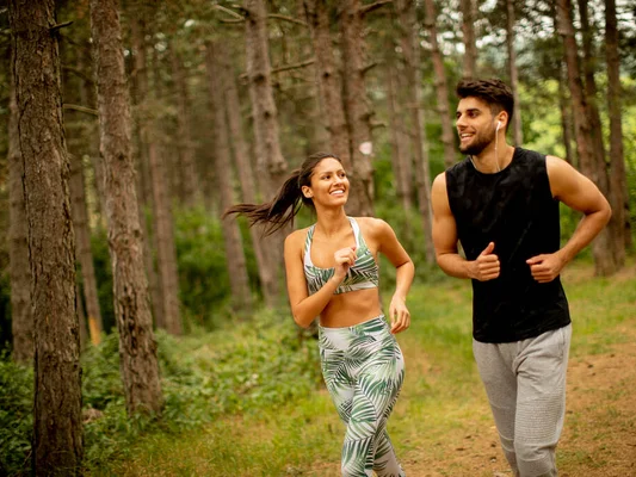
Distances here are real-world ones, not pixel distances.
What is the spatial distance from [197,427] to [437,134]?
90.2 feet

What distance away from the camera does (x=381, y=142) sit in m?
36.2

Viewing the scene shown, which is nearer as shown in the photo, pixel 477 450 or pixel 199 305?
pixel 477 450

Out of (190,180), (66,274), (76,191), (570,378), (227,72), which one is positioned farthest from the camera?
(190,180)

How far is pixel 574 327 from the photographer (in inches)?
407

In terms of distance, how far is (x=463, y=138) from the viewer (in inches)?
153

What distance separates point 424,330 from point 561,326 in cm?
807

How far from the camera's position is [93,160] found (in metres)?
20.5

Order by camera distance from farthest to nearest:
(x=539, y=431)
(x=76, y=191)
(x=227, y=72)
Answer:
1. (x=227, y=72)
2. (x=76, y=191)
3. (x=539, y=431)

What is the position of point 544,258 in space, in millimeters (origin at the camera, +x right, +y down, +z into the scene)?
(1306, 113, 3675)

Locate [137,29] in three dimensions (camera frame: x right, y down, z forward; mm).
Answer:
(-4140, -4815, 14906)

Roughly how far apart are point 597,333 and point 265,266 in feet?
35.1

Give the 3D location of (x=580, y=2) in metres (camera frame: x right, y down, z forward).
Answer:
(6.26, -5.62, 15.19)

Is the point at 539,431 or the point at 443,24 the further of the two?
the point at 443,24

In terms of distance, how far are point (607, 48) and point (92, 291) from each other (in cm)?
1418

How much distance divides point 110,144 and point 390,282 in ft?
54.0

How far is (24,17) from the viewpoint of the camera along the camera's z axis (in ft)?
18.8

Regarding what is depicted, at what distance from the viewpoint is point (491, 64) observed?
25.7 meters

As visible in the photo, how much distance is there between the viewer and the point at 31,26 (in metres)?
5.75

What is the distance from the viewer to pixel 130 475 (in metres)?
6.05

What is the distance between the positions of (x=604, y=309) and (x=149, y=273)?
13015mm

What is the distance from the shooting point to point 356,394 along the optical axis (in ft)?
13.7

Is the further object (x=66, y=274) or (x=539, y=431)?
(x=66, y=274)
